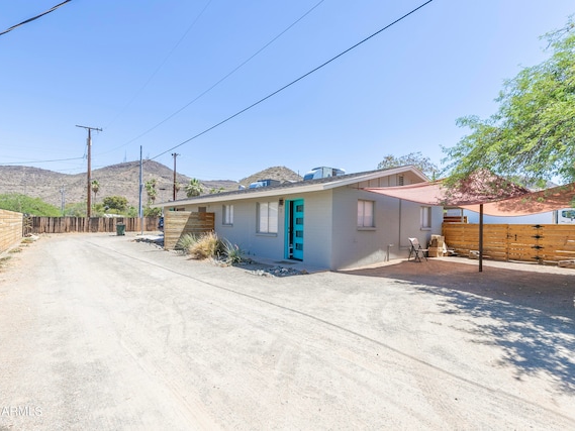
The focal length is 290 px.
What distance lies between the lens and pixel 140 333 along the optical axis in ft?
12.8

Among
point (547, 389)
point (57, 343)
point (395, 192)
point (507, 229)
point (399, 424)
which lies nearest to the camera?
point (399, 424)

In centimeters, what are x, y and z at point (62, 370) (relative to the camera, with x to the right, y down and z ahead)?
(-224, 155, 289)

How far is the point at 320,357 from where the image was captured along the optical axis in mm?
3177

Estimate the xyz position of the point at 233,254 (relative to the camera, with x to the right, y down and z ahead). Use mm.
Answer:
(-1933, 1427, 10416)

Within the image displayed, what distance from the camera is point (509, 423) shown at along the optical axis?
2.11 metres

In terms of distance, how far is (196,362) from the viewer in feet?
10.1

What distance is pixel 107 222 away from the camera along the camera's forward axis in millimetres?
31143

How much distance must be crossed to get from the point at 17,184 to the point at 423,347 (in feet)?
288

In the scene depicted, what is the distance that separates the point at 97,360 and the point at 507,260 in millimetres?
13819

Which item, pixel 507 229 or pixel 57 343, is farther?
pixel 507 229

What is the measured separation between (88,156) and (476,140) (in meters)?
31.5

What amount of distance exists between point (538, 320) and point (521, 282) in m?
3.66

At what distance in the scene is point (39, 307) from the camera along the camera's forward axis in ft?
16.7

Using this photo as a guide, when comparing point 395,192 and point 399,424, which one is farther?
point 395,192

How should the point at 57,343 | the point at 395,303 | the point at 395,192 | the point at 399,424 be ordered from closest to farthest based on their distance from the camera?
the point at 399,424
the point at 57,343
the point at 395,303
the point at 395,192

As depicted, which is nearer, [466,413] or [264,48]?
[466,413]

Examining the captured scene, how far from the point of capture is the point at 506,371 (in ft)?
9.50

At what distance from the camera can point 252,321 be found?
4340mm

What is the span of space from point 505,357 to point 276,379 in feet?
8.62

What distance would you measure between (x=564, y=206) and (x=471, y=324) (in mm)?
6208

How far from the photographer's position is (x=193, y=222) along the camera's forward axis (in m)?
14.9

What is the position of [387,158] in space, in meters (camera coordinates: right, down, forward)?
(11.09, -6.26, 31.47)
